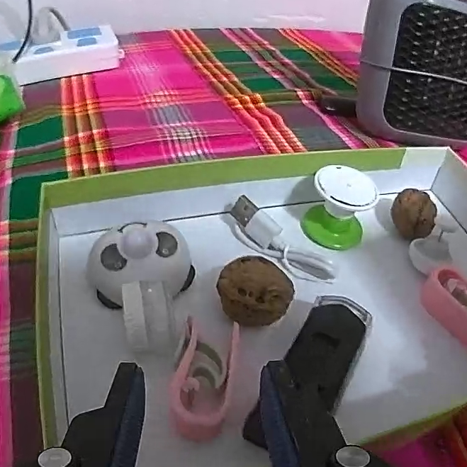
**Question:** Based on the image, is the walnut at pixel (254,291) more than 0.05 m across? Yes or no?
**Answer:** no

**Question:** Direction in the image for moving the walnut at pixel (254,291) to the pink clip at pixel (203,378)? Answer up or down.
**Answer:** down

